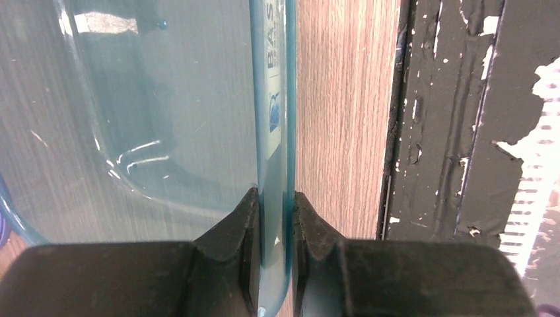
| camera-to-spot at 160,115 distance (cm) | 28.3 |
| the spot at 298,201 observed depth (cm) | 12.0 |
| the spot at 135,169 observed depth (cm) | 31.0 |
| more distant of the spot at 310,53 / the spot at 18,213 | spot at 18,213 |
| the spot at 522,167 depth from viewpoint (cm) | 23.8 |
